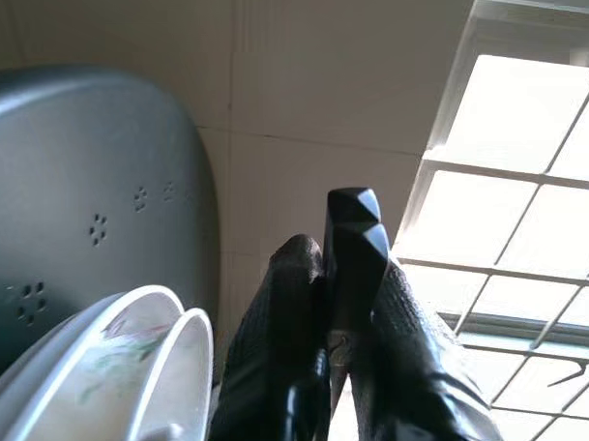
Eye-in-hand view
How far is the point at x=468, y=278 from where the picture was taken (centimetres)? 77.1
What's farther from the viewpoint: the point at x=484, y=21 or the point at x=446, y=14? point at x=484, y=21
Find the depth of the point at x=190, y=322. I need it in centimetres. 19.7
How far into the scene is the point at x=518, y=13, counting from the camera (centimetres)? 44.6
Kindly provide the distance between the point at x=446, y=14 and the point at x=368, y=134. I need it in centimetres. 14.7
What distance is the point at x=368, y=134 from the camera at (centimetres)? 47.7
